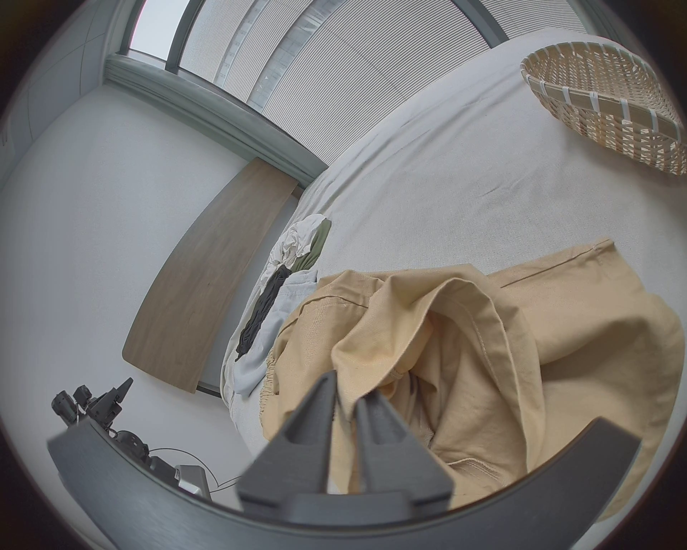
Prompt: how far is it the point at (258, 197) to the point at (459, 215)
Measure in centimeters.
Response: 122.8 cm

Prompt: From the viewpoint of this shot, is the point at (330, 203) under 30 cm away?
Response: nope

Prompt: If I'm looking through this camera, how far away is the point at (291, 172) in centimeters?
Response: 125.0 cm

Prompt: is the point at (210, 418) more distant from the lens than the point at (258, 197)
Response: nope

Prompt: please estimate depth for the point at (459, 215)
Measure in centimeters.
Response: 19.6 cm

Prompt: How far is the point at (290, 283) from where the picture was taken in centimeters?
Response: 44.7 cm

